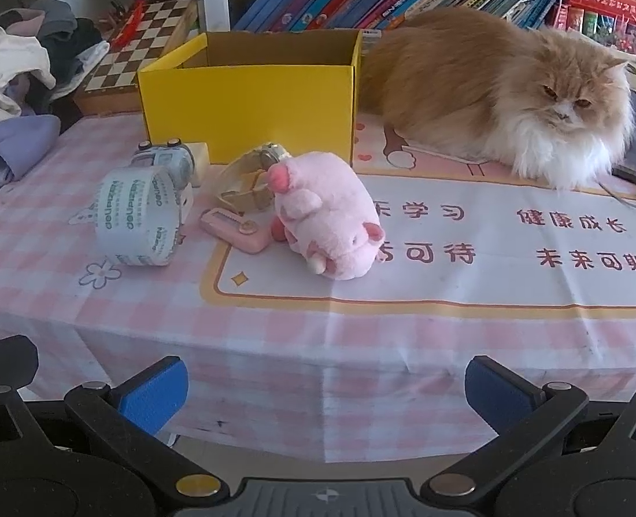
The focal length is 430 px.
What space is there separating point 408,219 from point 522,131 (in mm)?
187

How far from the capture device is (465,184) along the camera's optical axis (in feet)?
1.468

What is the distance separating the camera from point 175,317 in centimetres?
30.8

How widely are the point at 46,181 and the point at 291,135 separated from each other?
32.9 centimetres

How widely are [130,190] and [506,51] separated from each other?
17.64 inches

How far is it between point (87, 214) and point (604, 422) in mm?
470

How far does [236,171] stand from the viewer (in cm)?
44.0

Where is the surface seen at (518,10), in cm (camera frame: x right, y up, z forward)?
(38.4, 47.8, 66.6)

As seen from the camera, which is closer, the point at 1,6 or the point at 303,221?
the point at 303,221

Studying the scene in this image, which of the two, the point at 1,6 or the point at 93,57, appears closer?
the point at 93,57

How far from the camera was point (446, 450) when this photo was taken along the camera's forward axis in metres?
0.339

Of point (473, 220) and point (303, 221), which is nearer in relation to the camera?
point (303, 221)

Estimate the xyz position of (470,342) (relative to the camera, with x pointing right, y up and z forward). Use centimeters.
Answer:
(10.7, -5.9, 28.8)

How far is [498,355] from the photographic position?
277 millimetres

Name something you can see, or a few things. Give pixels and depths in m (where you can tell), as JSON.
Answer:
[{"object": "small toy car", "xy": [166, 159]}, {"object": "orange cat", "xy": [501, 98], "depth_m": 0.452}, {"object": "pink plush pig", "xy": [325, 217], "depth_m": 0.309}, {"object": "open yellow box", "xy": [250, 110], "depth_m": 0.432}, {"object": "tape roll", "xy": [140, 225], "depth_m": 0.299}, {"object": "beige watch", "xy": [252, 176]}]

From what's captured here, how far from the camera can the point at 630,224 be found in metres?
0.396

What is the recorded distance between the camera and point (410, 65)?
0.505 m

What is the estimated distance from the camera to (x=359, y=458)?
1.214ft
